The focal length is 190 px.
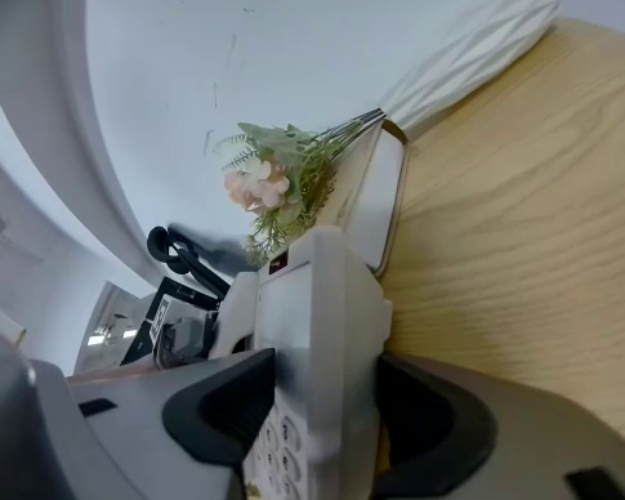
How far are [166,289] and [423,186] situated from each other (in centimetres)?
183.3

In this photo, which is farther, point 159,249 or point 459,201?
point 159,249

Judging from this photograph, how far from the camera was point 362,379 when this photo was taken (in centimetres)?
7.6

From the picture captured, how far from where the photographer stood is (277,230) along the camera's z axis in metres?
0.226

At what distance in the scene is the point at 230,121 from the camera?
282mm

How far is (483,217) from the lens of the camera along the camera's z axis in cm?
9.0

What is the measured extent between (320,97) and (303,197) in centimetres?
14.1

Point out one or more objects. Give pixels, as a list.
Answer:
- telephone (311, 400)

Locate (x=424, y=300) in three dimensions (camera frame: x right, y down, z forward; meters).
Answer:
(0.069, 0.031, 0.106)

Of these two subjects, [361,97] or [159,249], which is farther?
[159,249]

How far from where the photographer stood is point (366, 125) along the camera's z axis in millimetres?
181

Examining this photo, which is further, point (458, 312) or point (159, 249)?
point (159, 249)

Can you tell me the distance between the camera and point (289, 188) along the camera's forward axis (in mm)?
193

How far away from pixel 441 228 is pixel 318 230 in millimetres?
90

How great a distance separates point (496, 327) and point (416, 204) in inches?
4.24

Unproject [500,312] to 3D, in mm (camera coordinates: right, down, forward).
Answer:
(88, 29, 65)

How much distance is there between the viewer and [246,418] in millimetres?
62

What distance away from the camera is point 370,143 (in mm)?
166
